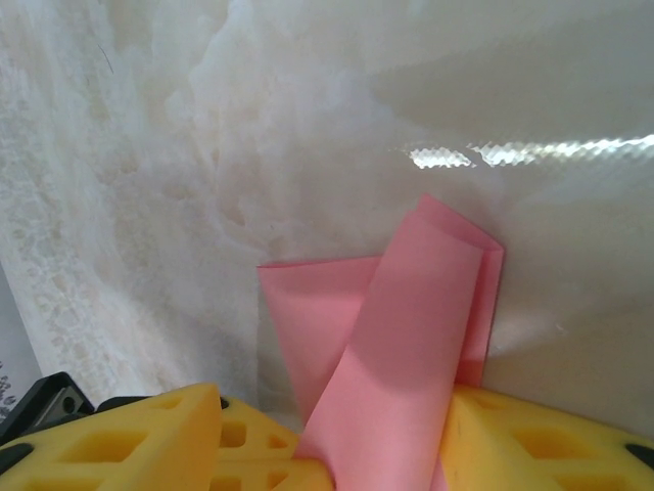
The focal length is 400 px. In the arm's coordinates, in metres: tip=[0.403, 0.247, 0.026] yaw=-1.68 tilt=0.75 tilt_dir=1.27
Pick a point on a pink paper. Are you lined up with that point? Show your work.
Pink paper: pixel (378, 332)
Spot straight below the gripper: (330, 401)
Offset right in the picture ≈ 0.011 m
Offset up in the picture ≈ 0.021 m
Picture right, in the arm's axes = (cos(yaw), sin(yaw)) = (cos(-1.68), sin(-1.68)) = (-0.109, -0.994)
Picture up, in the arm's axes = (-sin(yaw), cos(yaw)) = (0.994, -0.109)
Move = offset right × picture right + offset up × picture up = 0.011 × (-0.109, -0.994) + 0.021 × (0.994, -0.109) = (0.020, -0.013) m
New position = tip + move = (0.403, 0.247) + (0.020, -0.013) = (0.423, 0.234) m
Distance to move = √(0.020² + (-0.013)²) = 0.024 m
Lined up (within 0.02 m)? 0.024 ≥ 0.02, so no
